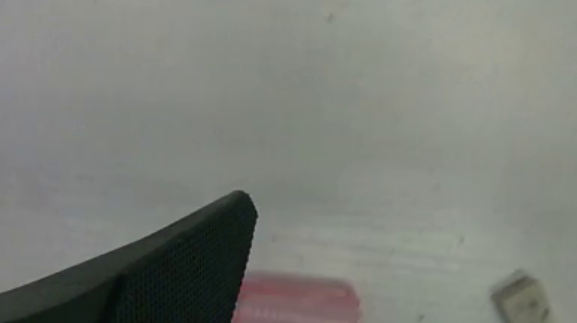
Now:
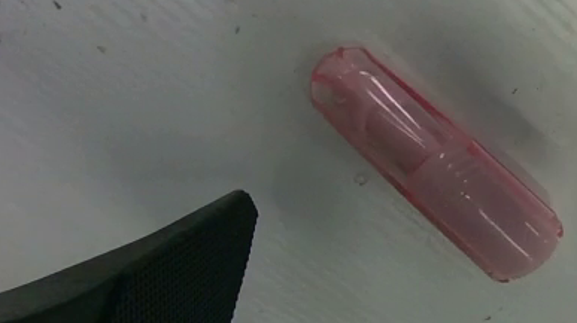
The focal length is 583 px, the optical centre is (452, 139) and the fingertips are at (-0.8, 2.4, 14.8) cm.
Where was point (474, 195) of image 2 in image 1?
[283, 312]
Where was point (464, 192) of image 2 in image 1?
[275, 315]
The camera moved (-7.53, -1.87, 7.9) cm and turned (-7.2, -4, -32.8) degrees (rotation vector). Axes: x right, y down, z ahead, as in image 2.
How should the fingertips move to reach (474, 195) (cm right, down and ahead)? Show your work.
In image 1: (283, 312)
Lens distortion: small
Without the rotation = (283, 312) rotated by (7.2, 4, 32.8) degrees = (283, 134)
Parallax in x = 283 - 474 = -191 px
Pixels from centre = 283 - 452 = -169 px
Depth = (focal length * move right - pixels from centre * move ahead) / parallax = (583 * (-7.53) - (-169) * 7.9) / (-191) = (-4389.99 - (-1335.1)) / (-191) = -3054.89 / (-191) = 16.0 cm
Right of the camera = (x - centre x) * depth / focal length = (474 - 452) * 16.0 / 583 = 0.6 cm
Down from the camera = (y - centre y) * depth / focal length = (195 - 139) * 16.0 / 583 = 1.5 cm
Offset = (right, down, depth) - fingertips = (0.6, 1.5, 16.0) - (-0.8, 2.4, 14.8) = (1.4, -0.9, 1.2) cm
Would the fingertips close on that exact spot? maybe
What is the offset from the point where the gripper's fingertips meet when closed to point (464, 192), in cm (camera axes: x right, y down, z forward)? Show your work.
In image 1: (275, 315)
Lens distortion: small
Without the rotation = (275, 315) rotated by (7.2, 4, 32.8) degrees = (275, 132)
Parallax in x = 275 - 464 = -189 px
Pixels from centre = 275 - 452 = -177 px
Depth = (focal length * move right - pixels from centre * move ahead) / parallax = (583 * (-7.53) - (-177) * 7.9) / (-189) = (-4389.99 - (-1398.3)) / (-189) = -2991.69 / (-189) = 15.8 cm
Right of the camera = (x - centre x) * depth / focal length = (464 - 452) * 15.8 / 583 = 0.3 cm
Down from the camera = (y - centre y) * depth / focal length = (192 - 139) * 15.8 / 583 = 1.4 cm
Offset = (right, down, depth) - fingertips = (0.3, 1.4, 15.8) - (-0.8, 2.4, 14.8) = (1.1, -1.0, 1.0) cm
Would the fingertips close on that exact spot? maybe
